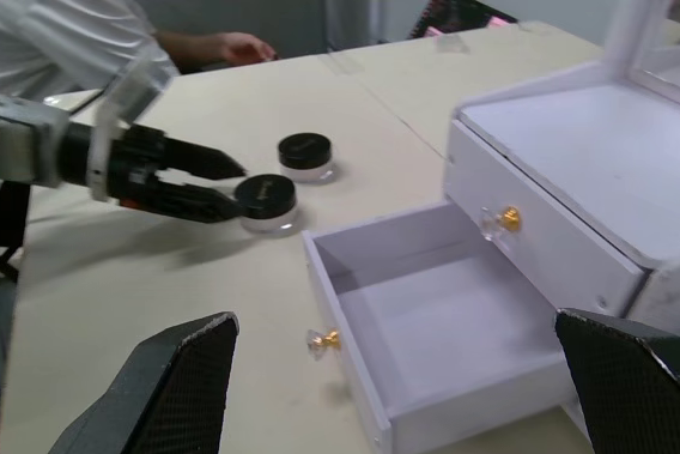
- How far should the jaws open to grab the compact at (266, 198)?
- About 4.4 cm.
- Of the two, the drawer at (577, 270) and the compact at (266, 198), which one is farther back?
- The compact.
